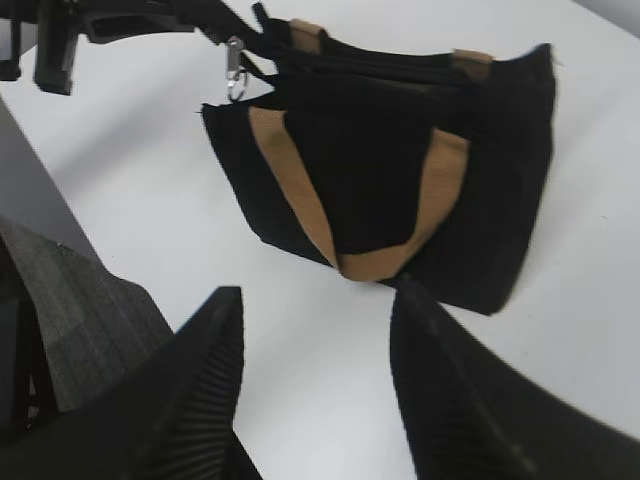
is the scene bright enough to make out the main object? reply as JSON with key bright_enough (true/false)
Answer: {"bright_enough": true}
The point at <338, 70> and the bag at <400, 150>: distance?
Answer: Approx. 2.8 inches.
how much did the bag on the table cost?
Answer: can't tell from the photo
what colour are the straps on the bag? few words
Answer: tan / light brown
